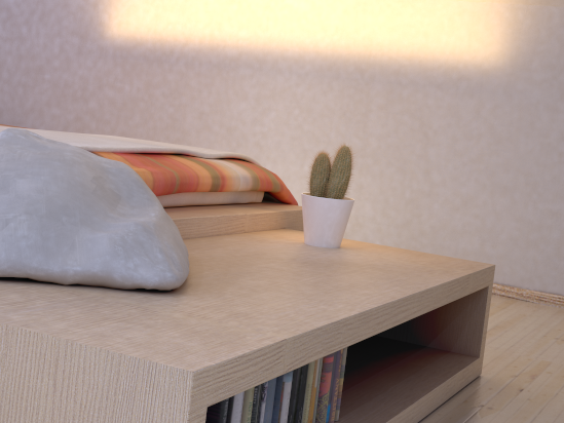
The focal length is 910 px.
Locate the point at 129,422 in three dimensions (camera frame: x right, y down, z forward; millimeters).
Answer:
(-187, 261, 1159)

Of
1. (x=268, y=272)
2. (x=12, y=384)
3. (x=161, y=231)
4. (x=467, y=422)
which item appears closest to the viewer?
(x=12, y=384)

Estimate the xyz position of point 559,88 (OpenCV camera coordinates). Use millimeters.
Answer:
(1151, -509, 3694)

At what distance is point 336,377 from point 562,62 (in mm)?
2399

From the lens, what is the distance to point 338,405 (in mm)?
1774

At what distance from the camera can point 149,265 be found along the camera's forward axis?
155 centimetres

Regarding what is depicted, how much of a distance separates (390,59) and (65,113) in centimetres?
184

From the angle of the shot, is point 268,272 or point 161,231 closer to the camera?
point 161,231

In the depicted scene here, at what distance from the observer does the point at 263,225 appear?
2603 millimetres

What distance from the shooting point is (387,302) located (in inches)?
67.4

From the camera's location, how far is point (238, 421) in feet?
4.57

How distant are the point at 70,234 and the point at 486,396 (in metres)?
1.19

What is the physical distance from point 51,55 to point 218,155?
8.11 ft

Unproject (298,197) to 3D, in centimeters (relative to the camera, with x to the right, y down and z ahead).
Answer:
(8, -7, 426)

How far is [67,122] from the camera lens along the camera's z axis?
16.0ft

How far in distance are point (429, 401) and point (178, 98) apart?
2816mm

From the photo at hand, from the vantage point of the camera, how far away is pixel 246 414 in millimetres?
1439

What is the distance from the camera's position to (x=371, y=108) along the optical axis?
4083 millimetres

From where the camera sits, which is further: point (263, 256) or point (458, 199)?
point (458, 199)

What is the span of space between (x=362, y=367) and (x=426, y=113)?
1983 mm

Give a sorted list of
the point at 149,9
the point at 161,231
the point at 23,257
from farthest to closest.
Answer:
the point at 149,9 > the point at 161,231 > the point at 23,257

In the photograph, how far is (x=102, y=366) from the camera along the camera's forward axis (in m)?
1.18

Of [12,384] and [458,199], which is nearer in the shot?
[12,384]
